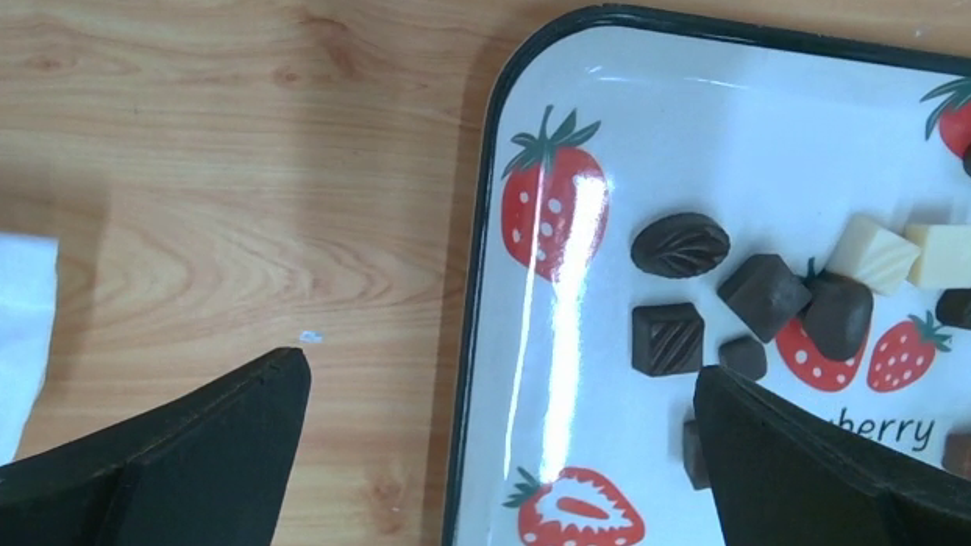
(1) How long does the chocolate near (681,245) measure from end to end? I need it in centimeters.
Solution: 3.6 centimeters
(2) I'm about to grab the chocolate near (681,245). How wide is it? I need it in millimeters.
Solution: 24 millimeters
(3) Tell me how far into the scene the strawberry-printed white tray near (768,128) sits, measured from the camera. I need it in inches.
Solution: 10.2 inches
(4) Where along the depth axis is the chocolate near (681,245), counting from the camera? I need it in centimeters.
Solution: 25.5 centimeters
